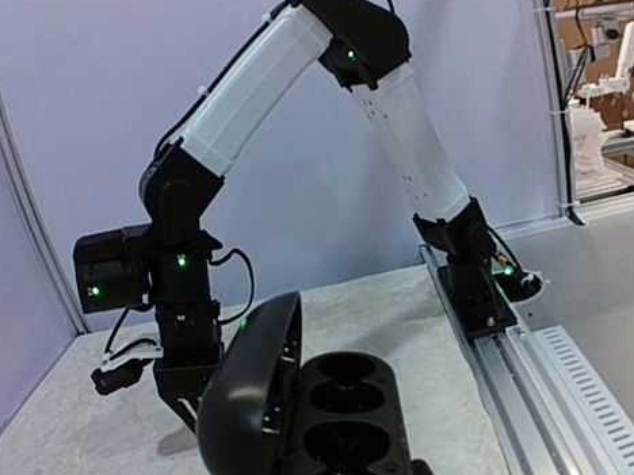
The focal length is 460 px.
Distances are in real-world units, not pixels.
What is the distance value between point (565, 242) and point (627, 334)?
10.73 inches

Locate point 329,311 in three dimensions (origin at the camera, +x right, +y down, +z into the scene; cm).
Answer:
(1.9, 11.4, 70.3)

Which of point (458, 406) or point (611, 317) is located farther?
point (611, 317)

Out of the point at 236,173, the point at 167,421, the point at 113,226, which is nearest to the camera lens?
the point at 167,421

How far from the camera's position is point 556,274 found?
0.616m

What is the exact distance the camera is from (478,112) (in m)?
0.738

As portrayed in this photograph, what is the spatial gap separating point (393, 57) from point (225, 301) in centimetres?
59.1

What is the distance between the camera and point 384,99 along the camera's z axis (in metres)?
0.454

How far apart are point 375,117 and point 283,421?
0.427 metres

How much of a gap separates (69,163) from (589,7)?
1.038 m

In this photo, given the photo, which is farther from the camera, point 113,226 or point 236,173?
point 113,226

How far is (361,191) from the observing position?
79.2cm

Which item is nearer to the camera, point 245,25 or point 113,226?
point 245,25

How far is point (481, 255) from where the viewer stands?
0.548 meters

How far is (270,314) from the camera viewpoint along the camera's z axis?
0.106m

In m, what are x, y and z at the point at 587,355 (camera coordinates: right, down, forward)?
(0.300, 0.132, 0.442)

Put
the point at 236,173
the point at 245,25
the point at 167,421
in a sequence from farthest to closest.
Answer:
the point at 236,173 → the point at 245,25 → the point at 167,421

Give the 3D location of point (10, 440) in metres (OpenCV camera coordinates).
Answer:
(-0.474, 0.305, 0.553)

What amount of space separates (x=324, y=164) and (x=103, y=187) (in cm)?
42.2

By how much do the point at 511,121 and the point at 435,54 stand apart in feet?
0.582

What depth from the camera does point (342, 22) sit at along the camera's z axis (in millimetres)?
404

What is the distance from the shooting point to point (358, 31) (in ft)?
1.354

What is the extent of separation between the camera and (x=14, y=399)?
0.670 meters
